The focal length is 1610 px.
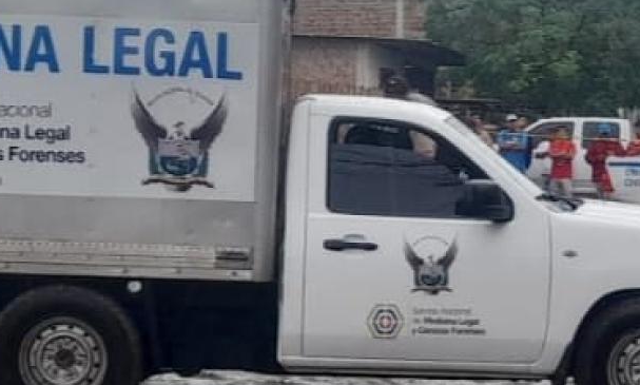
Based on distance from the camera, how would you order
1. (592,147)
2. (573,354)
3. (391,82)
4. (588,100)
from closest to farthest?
(573,354) → (391,82) → (592,147) → (588,100)

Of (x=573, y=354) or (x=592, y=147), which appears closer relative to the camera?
(x=573, y=354)

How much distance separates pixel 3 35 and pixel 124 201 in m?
1.16

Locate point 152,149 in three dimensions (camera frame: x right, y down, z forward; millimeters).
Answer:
(-947, -244, 9086)

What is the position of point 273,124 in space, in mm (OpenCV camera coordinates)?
(-263, -382, 9138)

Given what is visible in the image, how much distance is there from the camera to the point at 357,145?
30.3 ft

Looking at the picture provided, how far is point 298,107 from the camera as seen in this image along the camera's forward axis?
9254 mm

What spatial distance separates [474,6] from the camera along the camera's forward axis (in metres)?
37.0

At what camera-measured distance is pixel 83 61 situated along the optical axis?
9.08m

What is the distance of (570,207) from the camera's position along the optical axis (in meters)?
9.41

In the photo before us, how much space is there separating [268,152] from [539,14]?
28394 mm

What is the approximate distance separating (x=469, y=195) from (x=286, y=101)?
125cm

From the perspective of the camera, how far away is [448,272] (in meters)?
9.00

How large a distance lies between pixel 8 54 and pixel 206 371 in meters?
2.92

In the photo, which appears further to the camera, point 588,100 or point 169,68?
point 588,100

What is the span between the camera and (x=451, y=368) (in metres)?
9.09

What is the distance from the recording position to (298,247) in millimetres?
9034

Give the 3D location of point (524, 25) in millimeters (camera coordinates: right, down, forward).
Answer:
(4580, -3728, 36316)

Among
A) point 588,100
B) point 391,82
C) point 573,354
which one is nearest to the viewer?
point 573,354

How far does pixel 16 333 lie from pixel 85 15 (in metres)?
1.86

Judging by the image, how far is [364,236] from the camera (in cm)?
903

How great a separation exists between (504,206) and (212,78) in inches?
70.5

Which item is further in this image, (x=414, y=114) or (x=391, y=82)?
(x=391, y=82)
